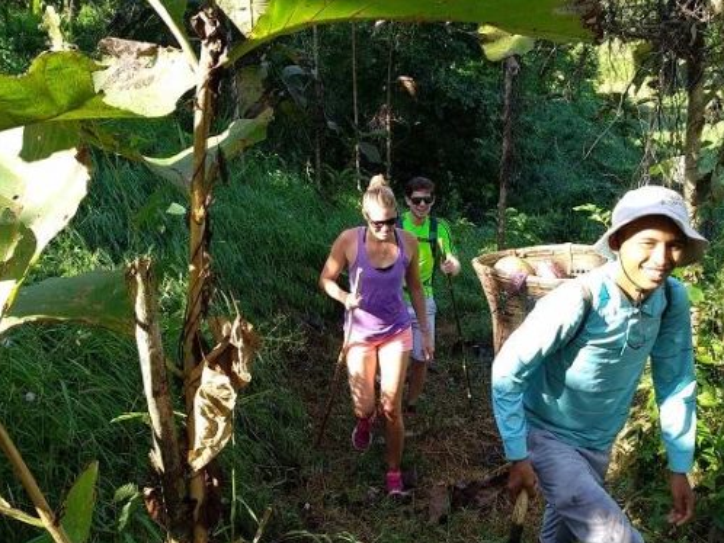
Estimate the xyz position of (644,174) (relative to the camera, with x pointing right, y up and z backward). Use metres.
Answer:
(1.48, 0.50, -4.51)

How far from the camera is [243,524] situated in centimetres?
339

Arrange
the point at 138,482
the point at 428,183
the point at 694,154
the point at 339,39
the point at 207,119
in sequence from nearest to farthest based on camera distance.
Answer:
the point at 207,119, the point at 138,482, the point at 694,154, the point at 428,183, the point at 339,39

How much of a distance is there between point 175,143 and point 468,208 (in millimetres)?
4939

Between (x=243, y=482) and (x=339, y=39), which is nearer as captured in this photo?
(x=243, y=482)

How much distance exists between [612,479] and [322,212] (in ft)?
12.5

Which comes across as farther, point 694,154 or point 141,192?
point 141,192

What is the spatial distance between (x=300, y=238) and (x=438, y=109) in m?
4.41

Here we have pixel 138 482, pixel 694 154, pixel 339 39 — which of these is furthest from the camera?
pixel 339 39

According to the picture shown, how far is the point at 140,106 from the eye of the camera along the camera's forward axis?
0.67 m

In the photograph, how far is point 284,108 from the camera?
21.0 ft

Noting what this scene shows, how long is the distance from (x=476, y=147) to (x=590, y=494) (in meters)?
8.12

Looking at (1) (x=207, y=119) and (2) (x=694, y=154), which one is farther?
(2) (x=694, y=154)

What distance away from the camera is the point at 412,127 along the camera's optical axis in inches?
396

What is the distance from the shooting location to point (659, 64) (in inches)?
161

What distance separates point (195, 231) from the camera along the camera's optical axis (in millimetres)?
942

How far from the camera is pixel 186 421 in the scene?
1007 mm

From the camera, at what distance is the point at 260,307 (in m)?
5.36

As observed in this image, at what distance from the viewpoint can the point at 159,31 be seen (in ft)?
22.3

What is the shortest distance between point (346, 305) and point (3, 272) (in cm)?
328

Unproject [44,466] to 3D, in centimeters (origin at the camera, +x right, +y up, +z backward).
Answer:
(-104, -64, -271)

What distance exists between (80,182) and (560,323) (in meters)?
1.84

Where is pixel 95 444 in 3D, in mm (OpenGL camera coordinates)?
(-951, -620, -2950)
